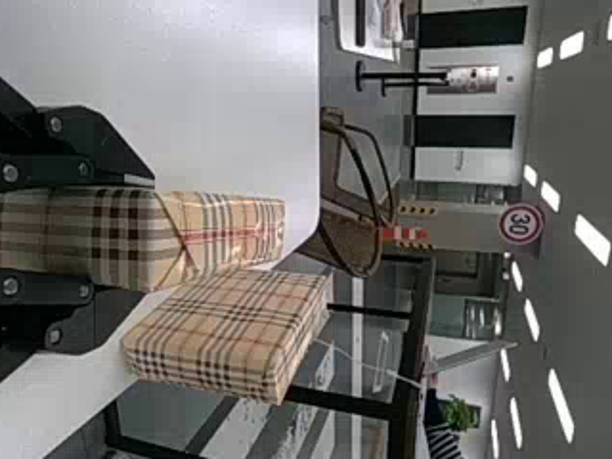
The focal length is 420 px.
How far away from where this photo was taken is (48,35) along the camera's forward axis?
21.1 centimetres

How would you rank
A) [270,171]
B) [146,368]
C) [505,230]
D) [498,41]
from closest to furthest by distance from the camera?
[146,368] < [270,171] < [505,230] < [498,41]

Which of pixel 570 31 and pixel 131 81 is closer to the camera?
pixel 131 81

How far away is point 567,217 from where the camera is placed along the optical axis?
584.1 centimetres

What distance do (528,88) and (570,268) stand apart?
5.225 metres

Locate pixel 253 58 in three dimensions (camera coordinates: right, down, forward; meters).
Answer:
(-0.051, -0.168, 0.407)

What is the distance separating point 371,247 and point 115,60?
1.424 m

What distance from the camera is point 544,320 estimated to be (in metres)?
6.543

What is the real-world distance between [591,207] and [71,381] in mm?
5862

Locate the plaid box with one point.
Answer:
[125, 230]

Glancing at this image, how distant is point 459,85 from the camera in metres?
9.415

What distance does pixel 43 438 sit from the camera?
0.216 metres

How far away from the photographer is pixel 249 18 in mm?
393

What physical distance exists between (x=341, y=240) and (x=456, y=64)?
9329 millimetres

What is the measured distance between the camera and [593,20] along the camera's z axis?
5322 mm

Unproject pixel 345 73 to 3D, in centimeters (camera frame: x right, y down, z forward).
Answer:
(39.7, -157.2, 416.0)

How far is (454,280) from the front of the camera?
35.405ft

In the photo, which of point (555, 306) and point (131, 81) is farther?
point (555, 306)
